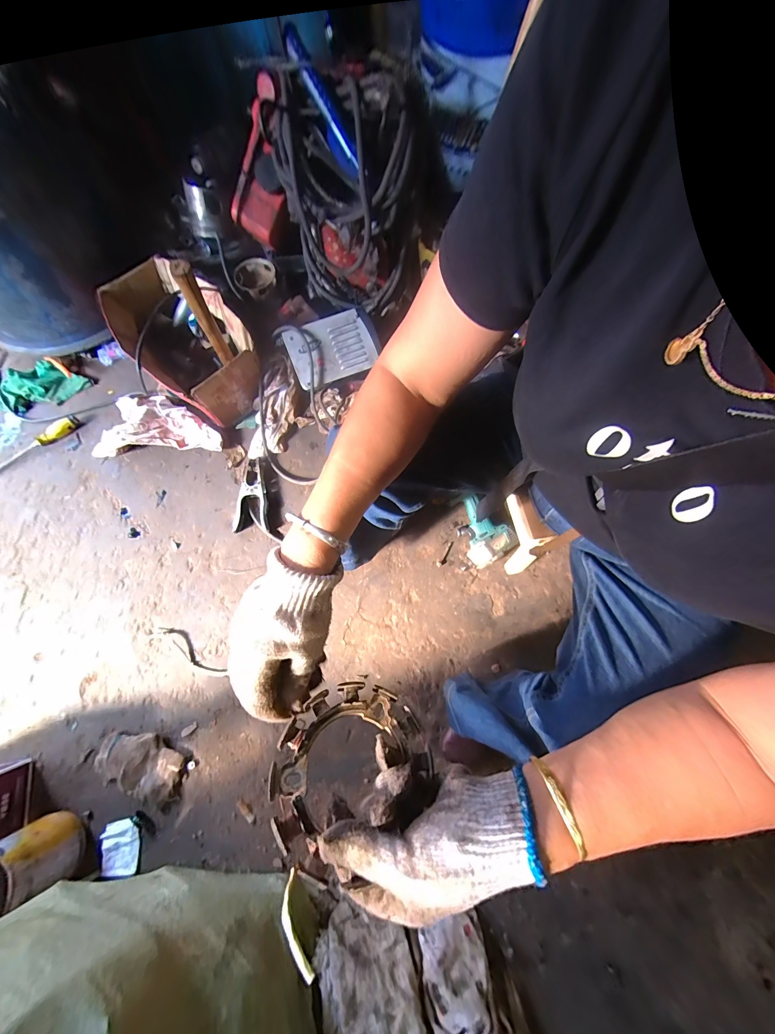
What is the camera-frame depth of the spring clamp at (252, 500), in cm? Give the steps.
Edges: (249, 459), (249, 527)
True span parallel to the image plane ≈ 17.6 cm
Apparent span = 527 − 459 = 68 px
Focal length ≈ 330 px
Distance = focal length × true span ÷ apparent span = 330 × 17.6 ÷ 68 = 85.4 cm
